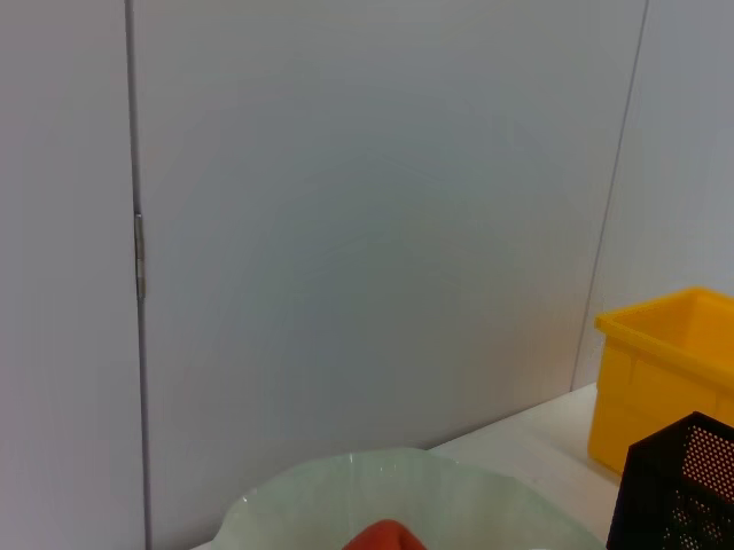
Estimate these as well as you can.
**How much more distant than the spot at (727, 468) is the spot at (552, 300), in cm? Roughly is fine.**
Approximately 19 centimetres.

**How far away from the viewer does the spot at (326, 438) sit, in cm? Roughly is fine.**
Approximately 48 centimetres.

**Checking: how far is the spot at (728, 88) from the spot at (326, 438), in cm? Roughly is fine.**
Approximately 49 centimetres.

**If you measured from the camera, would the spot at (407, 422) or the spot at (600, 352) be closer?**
The spot at (407, 422).

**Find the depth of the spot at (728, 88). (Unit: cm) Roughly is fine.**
Approximately 65 centimetres.

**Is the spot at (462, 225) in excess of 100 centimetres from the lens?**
No.

